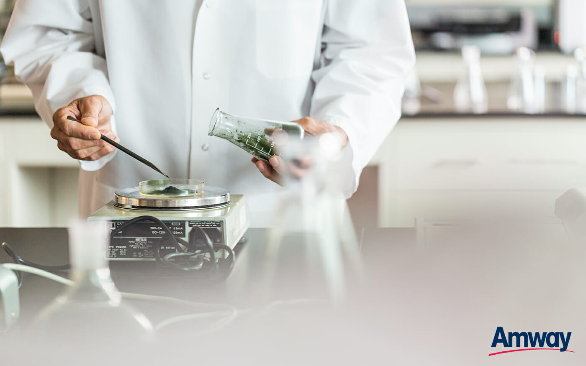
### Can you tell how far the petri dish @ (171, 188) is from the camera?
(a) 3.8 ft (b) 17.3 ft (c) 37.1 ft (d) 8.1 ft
(a) 3.8 ft

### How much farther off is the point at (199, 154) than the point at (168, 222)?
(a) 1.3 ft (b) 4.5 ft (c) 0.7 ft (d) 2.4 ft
(a) 1.3 ft

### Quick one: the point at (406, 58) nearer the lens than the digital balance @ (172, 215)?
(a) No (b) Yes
(a) No

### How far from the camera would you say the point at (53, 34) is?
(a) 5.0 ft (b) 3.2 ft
(a) 5.0 ft

